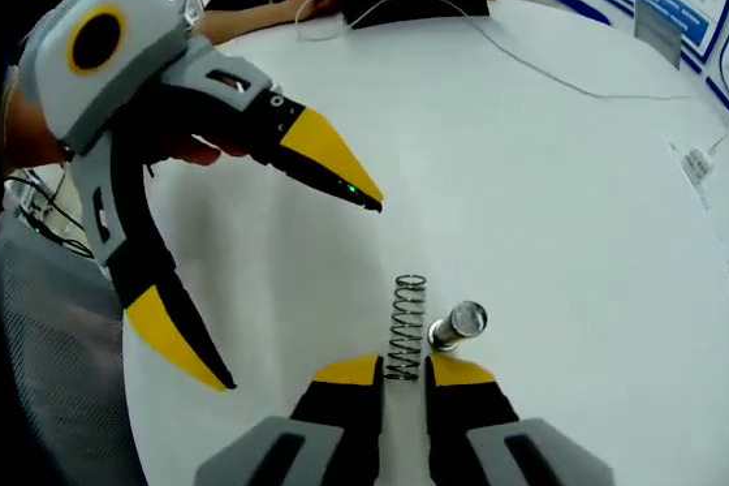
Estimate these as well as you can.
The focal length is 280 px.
Operator: 40 millimetres of clearance, enough for the small bare-steel coil spring? Reply YES or NO.
Robot: YES.
Operator: What is the Euclidean distance between the small bare-steel coil spring located at (409, 285) and the metal pin located at (465, 322)? A rough figure will do.
Robot: About 64 millimetres.
Operator: Please tell me the depth of the small bare-steel coil spring as seen from the camera. A rough figure will do.
Robot: About 138 millimetres.
